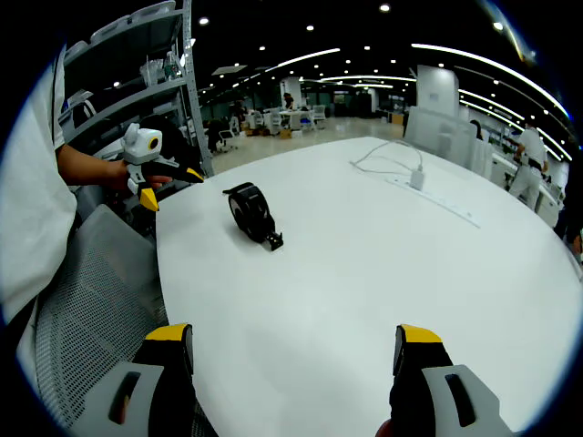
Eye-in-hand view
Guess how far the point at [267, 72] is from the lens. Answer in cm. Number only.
417
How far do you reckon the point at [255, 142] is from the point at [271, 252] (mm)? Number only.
3993
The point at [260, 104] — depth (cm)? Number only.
478
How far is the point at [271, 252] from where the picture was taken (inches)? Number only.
11
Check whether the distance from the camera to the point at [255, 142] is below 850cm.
yes
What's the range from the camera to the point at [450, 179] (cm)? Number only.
50
